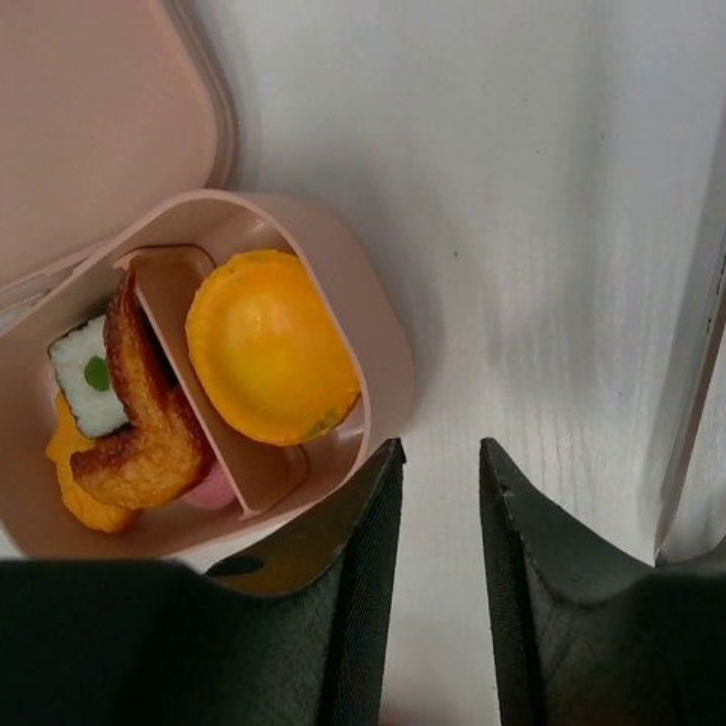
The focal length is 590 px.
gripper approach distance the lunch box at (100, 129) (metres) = 0.120
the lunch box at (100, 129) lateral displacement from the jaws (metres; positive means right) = -0.121
